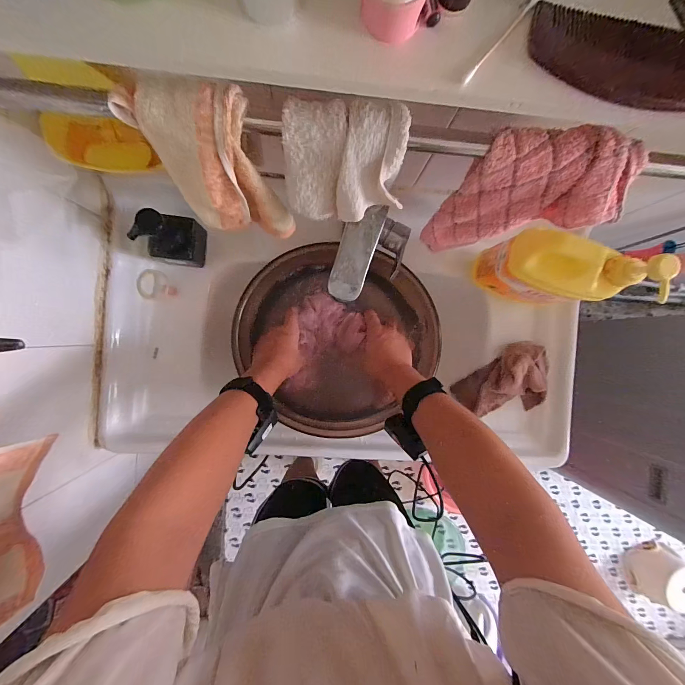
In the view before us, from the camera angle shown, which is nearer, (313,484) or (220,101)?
(220,101)

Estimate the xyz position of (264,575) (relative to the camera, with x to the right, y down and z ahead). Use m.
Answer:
(-0.115, 0.345, 0.475)

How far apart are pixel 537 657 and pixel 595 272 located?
0.39 meters

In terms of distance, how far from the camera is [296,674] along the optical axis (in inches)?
10.01

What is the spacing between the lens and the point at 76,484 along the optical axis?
0.49m

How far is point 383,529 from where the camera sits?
0.53 metres

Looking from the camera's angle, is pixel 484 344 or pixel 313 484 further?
pixel 313 484

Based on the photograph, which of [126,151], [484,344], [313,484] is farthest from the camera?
[313,484]

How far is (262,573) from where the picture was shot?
47.9 cm

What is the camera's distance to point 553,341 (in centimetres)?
58.4

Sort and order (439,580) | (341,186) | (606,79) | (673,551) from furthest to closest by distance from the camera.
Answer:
(673,551), (439,580), (341,186), (606,79)

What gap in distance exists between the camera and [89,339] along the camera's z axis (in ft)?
1.62

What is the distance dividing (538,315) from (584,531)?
1.24 metres

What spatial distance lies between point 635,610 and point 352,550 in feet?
5.18

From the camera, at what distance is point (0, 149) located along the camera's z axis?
343mm

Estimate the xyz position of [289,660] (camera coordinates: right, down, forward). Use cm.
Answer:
(-4.5, 26.8, 27.1)

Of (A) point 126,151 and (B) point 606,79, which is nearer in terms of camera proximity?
(B) point 606,79

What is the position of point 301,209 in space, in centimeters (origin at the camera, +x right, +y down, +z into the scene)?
(-4.4, -14.1, 33.9)

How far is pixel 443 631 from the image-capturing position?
0.30 metres

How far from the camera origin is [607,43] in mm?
205

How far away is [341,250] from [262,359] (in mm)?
219

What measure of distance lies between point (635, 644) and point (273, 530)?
0.48 m

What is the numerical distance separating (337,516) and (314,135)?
0.56 meters
